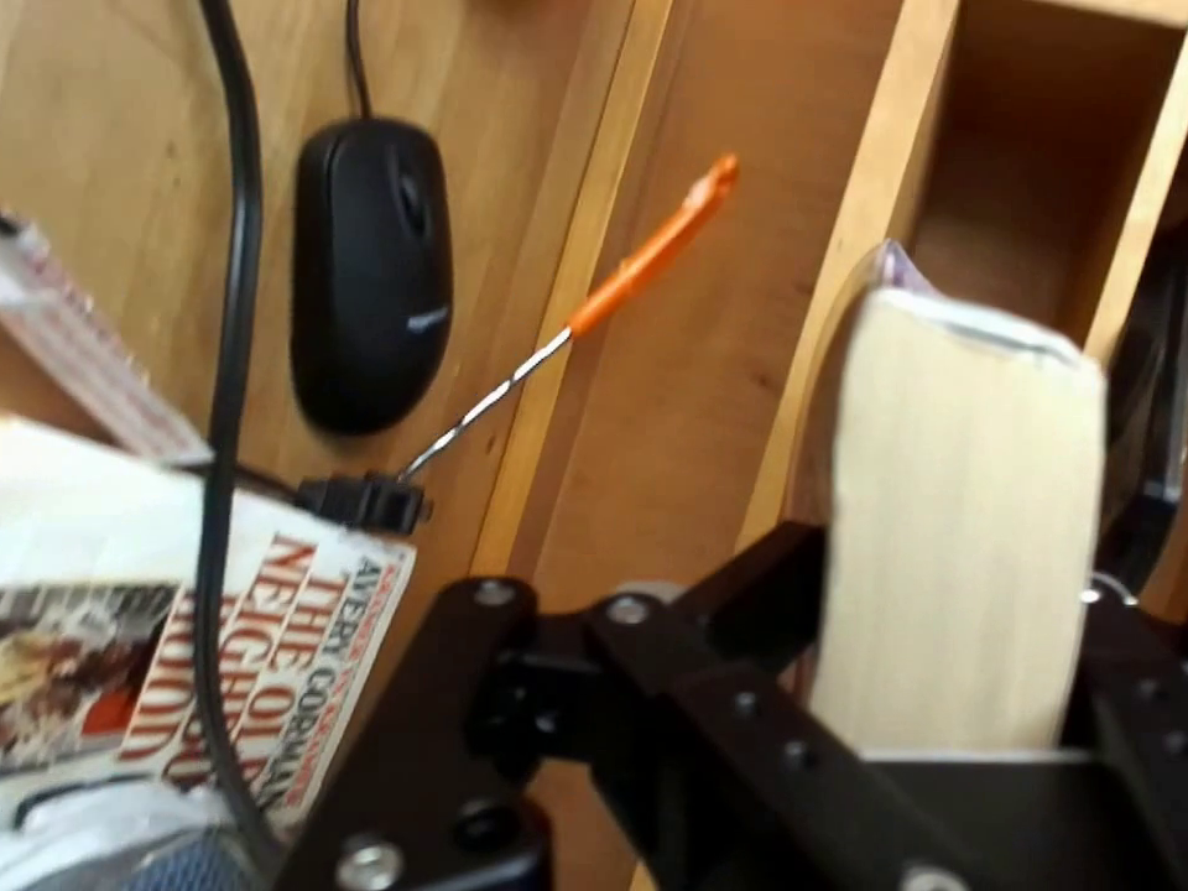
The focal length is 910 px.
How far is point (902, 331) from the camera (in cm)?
13.1
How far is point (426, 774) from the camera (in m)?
0.090
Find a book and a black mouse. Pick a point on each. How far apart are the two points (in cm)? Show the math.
Book: at (48, 524), depth ≈ 20.9 cm
Black mouse: at (374, 251), depth ≈ 27.7 cm
Offset in the image plane ≈ 9.2 cm
Depth offset = 27.7 - 20.9 = 6.8 cm
Total distance = √(offset in the image plane² + depth offset²) = √(9.2² + 6.8²) = 11.4 cm
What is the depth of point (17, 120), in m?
0.190
